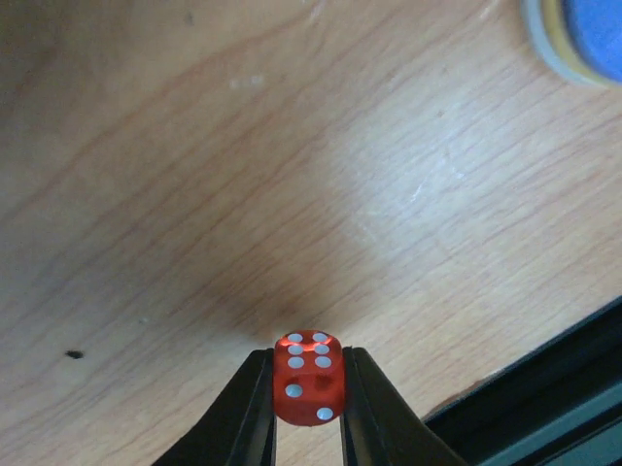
**Camera-wise, the tiny red die near (308, 377) or point (516, 410), which is closer?
(A) the tiny red die near (308, 377) (B) point (516, 410)**
A

**Distance, point (526, 231) to the tiny red die near (308, 377)?
(A) 0.070 meters (B) 0.039 meters**
A

**What depth does the camera see point (495, 30) at?
(A) 0.042 meters (B) 0.083 meters**
B

**Say the depth of point (43, 72).
(A) 0.539 meters (B) 0.146 meters (C) 0.076 meters (D) 0.280 meters**
C

**what is distance of point (460, 116) to the camera
(A) 0.165 meters (B) 0.048 meters (C) 0.089 meters**
C

**What depth does the camera see point (526, 231) at?
(A) 0.103 meters (B) 0.164 meters**
A

